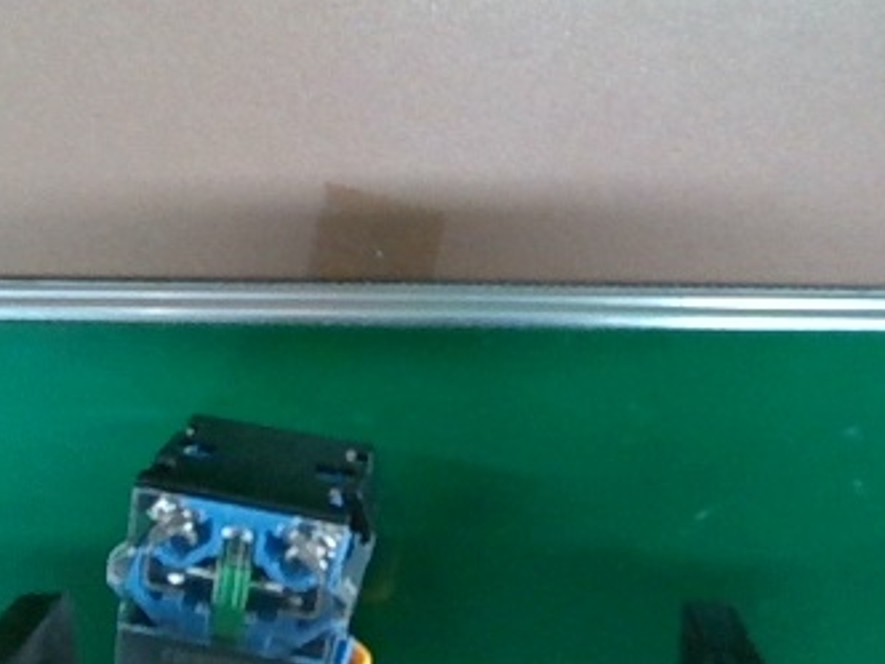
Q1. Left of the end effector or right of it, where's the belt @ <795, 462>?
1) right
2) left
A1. 1

